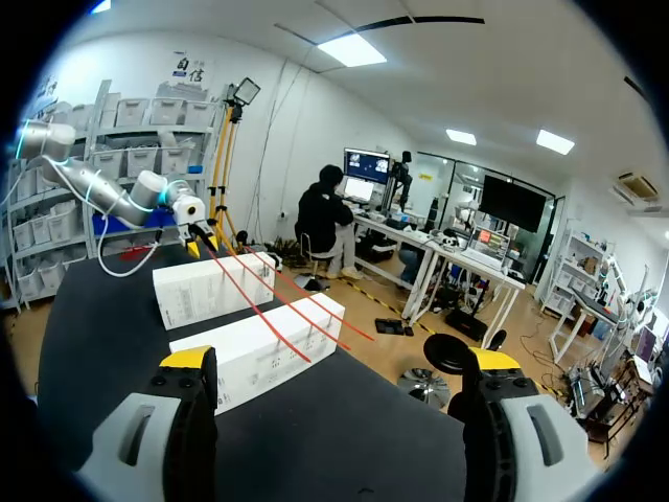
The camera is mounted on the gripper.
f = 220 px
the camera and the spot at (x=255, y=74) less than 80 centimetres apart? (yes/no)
no

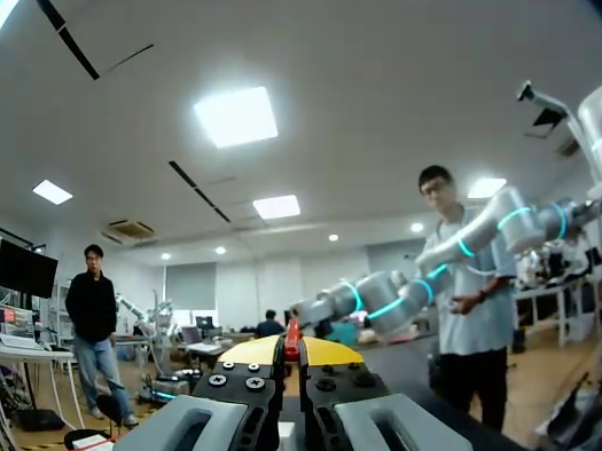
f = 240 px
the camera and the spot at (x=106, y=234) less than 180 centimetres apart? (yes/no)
no

